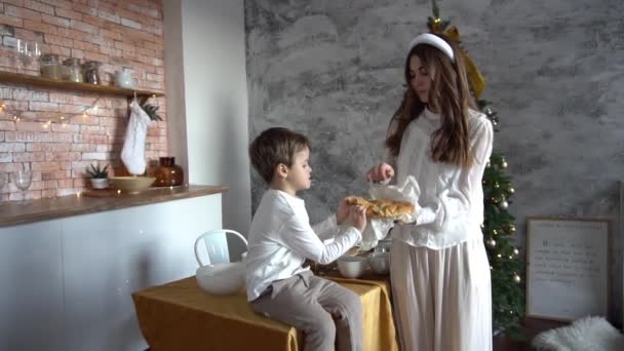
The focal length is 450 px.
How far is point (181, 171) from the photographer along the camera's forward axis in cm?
347

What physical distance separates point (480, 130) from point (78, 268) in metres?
2.04

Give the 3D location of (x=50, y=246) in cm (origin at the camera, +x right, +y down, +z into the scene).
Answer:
(-126, 35, 218)

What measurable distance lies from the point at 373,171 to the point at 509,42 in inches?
79.7

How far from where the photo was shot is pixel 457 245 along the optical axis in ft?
5.08

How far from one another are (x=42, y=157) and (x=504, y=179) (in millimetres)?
2805

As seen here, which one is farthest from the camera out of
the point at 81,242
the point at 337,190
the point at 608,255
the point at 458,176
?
the point at 337,190

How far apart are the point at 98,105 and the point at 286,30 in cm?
176

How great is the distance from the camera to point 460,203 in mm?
1548

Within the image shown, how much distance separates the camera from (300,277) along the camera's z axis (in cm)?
150

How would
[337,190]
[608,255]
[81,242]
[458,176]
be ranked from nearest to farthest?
[458,176] → [81,242] → [608,255] → [337,190]

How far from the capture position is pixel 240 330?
4.60 feet

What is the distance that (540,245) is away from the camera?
3.09 m

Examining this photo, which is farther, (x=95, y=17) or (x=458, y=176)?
(x=95, y=17)

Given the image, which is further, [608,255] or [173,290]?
[608,255]

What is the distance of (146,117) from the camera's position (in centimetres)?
321

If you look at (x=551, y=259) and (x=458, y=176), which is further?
(x=551, y=259)

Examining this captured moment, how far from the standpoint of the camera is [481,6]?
3195 millimetres

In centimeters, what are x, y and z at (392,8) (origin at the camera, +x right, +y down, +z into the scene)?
(63, -131, 354)

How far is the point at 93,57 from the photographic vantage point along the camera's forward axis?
307 centimetres

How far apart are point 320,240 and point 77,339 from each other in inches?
63.1

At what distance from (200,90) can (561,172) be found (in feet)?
9.02

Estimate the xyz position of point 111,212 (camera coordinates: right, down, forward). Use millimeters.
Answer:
(-1105, 206, 2477)
